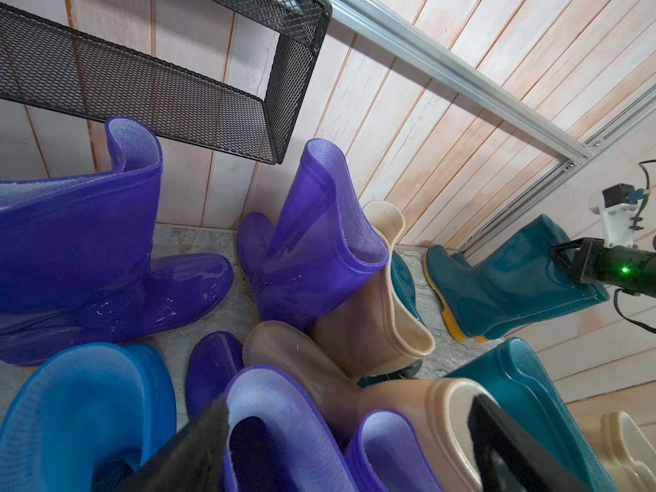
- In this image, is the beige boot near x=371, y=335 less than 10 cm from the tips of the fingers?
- Nope
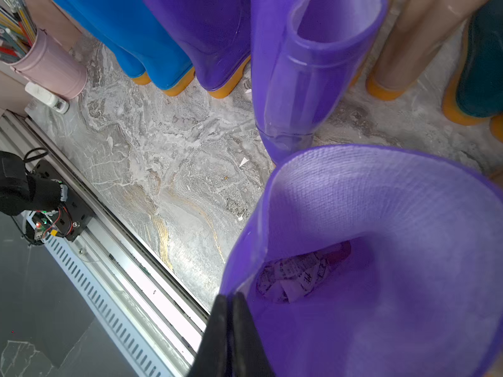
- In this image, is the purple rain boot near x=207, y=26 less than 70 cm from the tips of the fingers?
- Yep
